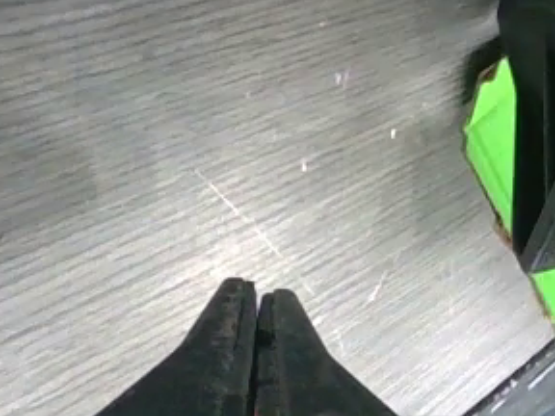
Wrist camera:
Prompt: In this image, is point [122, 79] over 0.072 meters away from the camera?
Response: Yes.

